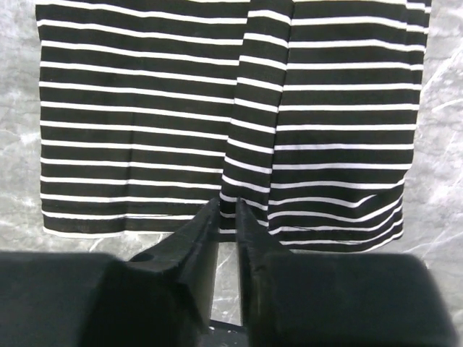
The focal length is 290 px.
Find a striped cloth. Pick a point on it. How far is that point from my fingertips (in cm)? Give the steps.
Where the fingertips would meet: pixel (227, 207), depth: about 14.9 cm
Striped cloth: pixel (275, 104), depth: about 14.2 cm
Ahead = object depth - fingertip depth = 14.2 - 14.9 = -0.7 cm
Right of the fingertips: about 2.5 cm
Down from the fingertips: about -5.2 cm
Distance = sqrt(ahead^2 + right^2 + down^2) = sqrt((-0.7)^2 + 2.5^2 + (-5.2)^2) = 5.8 cm
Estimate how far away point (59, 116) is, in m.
0.146
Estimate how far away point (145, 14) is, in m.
0.142
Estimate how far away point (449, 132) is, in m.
0.166
